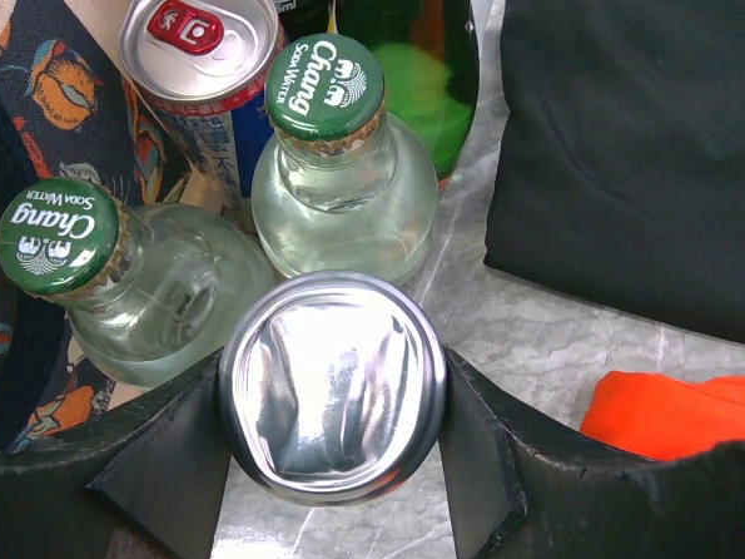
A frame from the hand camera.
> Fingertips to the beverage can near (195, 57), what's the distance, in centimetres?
10.5
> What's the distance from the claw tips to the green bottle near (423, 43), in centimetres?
10.8
